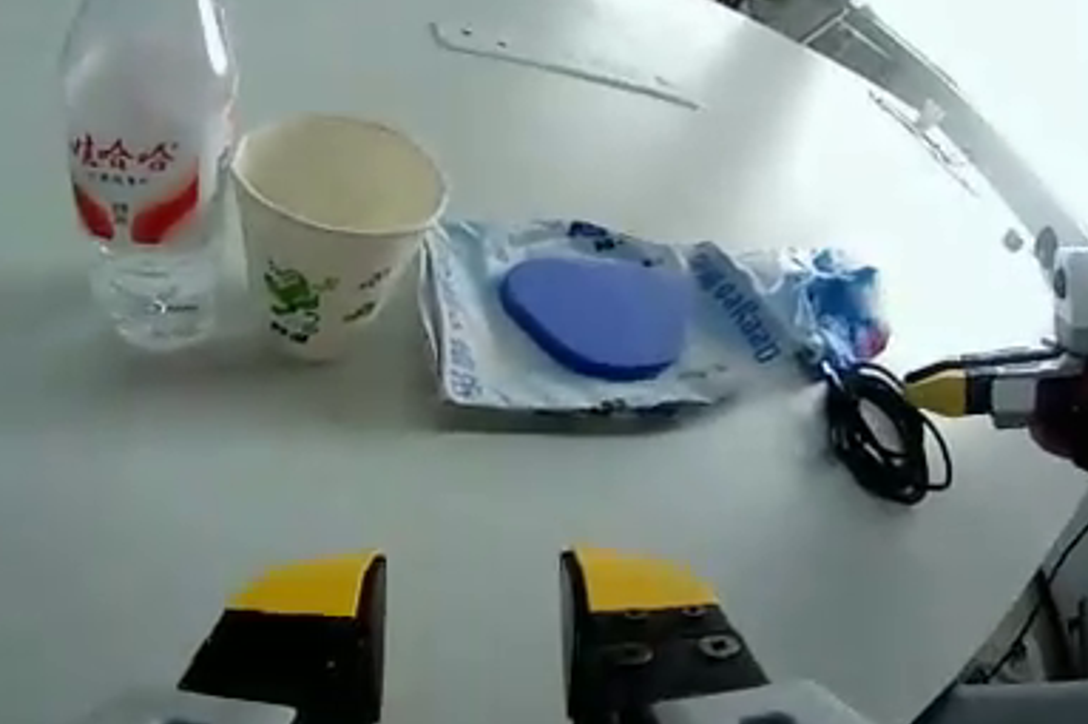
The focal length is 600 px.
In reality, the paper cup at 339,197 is 6.7 centimeters wide.
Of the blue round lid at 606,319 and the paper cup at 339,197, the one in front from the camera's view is the paper cup.
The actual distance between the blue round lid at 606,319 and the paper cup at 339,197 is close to 14.3 centimeters.
